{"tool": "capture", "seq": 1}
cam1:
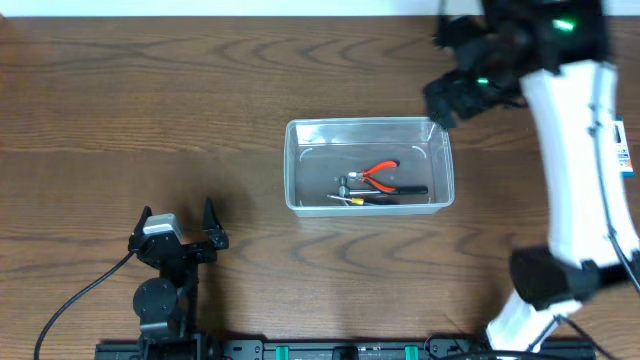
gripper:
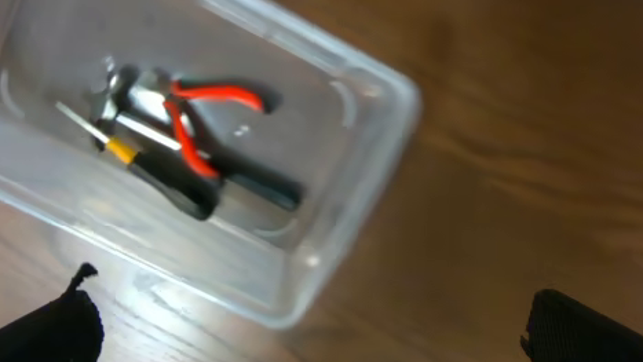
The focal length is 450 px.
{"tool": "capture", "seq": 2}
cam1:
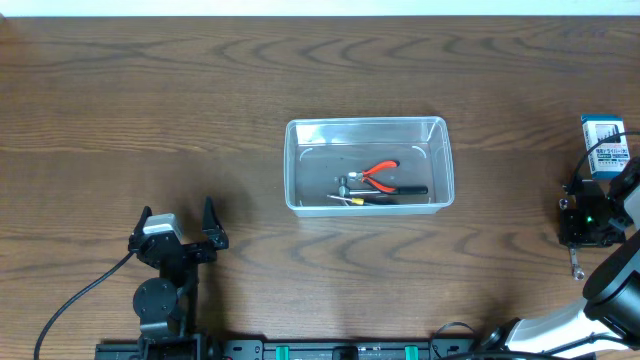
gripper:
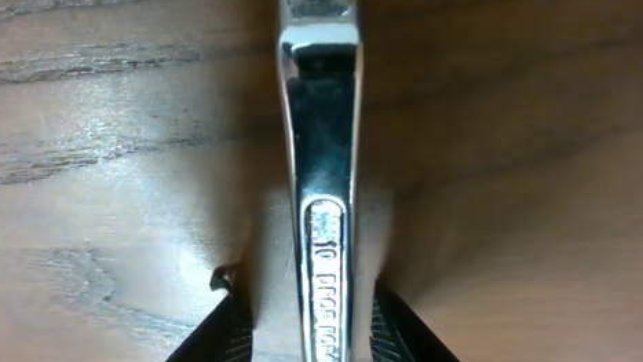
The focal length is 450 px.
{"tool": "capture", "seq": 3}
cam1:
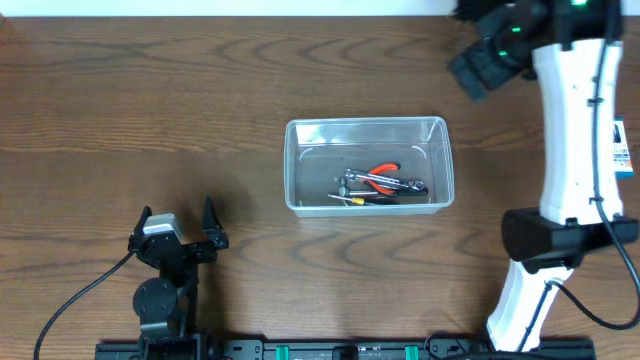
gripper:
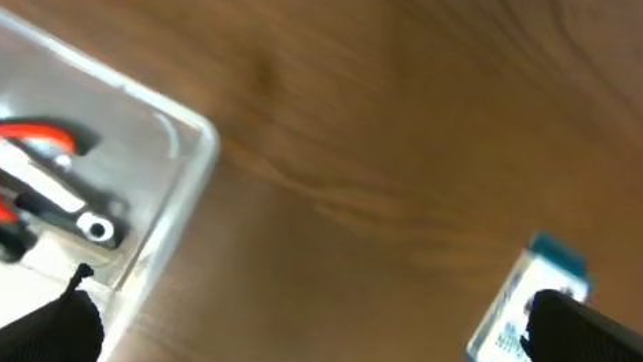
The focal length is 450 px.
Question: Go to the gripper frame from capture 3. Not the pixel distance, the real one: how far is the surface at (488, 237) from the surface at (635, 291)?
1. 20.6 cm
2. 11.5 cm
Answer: 1

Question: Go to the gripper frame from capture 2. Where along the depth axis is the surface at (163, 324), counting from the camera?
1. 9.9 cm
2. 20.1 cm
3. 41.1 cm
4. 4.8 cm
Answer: 1

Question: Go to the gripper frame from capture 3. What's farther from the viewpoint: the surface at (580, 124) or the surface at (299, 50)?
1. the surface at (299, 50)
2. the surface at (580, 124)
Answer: 2

